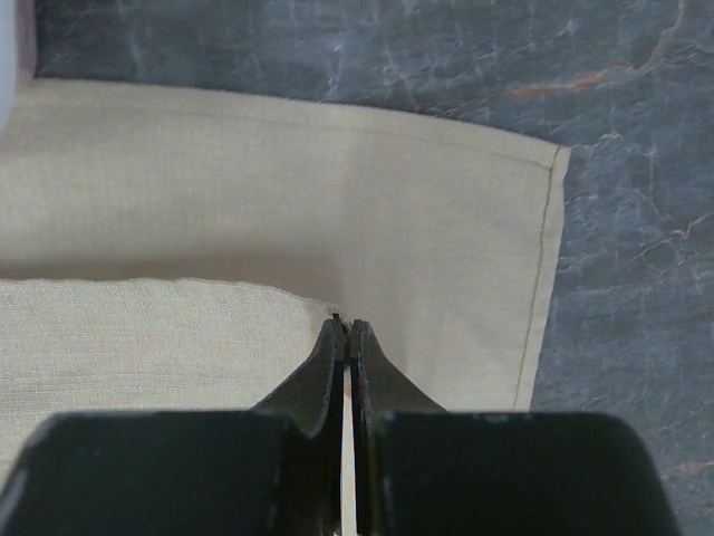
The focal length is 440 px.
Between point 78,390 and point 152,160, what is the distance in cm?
10.3

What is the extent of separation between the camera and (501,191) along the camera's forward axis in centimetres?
21.0

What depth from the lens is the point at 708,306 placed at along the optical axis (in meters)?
0.26

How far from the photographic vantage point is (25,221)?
16.8 centimetres

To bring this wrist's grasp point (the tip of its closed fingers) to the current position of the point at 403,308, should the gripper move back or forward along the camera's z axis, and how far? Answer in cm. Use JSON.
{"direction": "forward", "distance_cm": 6.3}

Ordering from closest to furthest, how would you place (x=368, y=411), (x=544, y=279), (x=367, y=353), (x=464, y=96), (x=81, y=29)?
(x=368, y=411), (x=367, y=353), (x=81, y=29), (x=464, y=96), (x=544, y=279)

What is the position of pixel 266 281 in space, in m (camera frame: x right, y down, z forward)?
(-0.040, 0.006, 0.195)

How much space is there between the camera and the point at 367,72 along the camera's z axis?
18.6cm

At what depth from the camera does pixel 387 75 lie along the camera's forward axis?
18.8cm

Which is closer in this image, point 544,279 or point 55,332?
point 55,332

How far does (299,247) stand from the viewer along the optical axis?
194mm

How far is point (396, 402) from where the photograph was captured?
80mm

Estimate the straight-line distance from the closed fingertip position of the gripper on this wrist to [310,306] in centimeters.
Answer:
4.0

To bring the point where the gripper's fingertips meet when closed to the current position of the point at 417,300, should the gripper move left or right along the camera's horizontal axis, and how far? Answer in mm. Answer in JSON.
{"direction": "right", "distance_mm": 32}

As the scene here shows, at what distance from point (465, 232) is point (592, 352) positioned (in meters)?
0.11

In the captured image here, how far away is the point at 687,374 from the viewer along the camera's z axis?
0.878ft

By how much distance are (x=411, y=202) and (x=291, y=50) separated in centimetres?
8.2

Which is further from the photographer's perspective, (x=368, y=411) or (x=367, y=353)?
(x=367, y=353)

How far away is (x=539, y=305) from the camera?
229 millimetres

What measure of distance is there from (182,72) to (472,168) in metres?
0.13

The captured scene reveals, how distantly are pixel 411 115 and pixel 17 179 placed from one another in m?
0.16

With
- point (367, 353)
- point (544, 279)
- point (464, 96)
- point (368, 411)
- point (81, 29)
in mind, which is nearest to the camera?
point (368, 411)

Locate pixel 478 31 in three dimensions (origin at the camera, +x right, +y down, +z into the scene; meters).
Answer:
(0.055, -0.106, 0.193)

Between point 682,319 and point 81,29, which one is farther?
point 682,319

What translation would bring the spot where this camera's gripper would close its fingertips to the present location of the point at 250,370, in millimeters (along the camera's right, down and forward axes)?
(-45, 24, 46)

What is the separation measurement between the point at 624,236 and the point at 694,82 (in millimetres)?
84

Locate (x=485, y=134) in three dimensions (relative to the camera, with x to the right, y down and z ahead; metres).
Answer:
(0.060, -0.062, 0.200)
